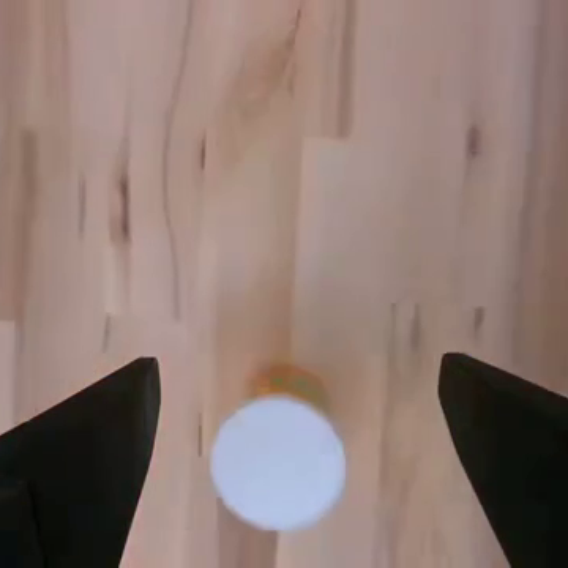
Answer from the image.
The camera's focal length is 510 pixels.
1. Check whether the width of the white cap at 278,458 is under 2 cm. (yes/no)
No.
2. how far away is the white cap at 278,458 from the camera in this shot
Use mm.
166 mm.
